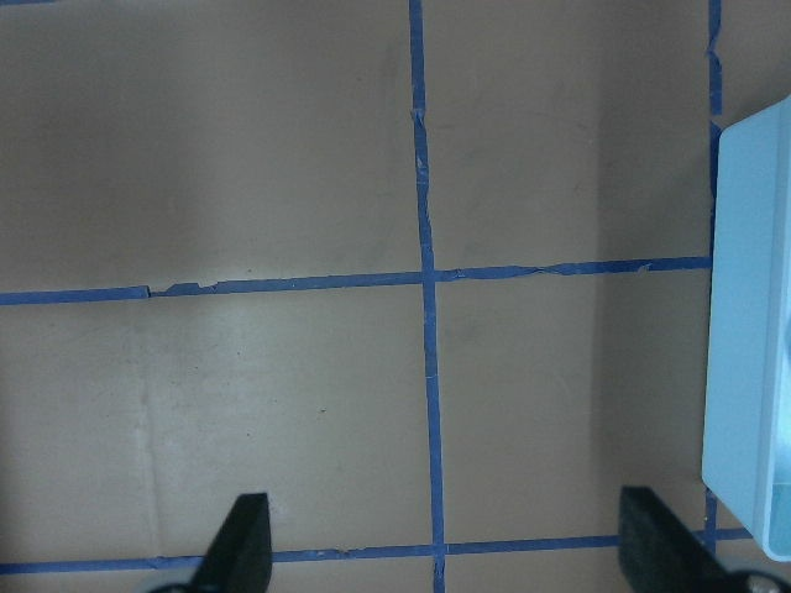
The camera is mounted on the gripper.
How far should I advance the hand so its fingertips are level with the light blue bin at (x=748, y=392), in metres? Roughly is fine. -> Around 0.25 m.
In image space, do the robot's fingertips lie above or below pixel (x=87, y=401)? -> Below.
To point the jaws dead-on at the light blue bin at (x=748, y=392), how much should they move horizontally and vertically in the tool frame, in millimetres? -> Right: 240 mm; down: 39 mm.
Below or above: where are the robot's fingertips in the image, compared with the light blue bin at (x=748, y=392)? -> Below.
